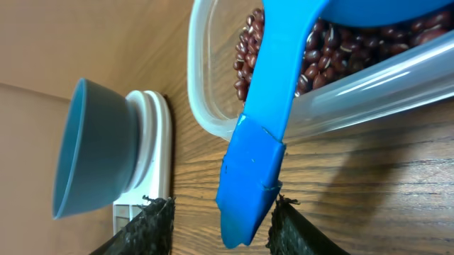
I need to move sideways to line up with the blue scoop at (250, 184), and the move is 0.008 metres right.
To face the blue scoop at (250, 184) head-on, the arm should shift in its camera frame up.
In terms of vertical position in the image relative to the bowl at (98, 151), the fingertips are further down.
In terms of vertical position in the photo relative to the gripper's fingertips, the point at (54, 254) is further down.
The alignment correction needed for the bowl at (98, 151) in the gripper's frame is 0.124 metres left and 0.044 metres down.
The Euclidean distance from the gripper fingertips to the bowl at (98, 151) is 0.178 metres.
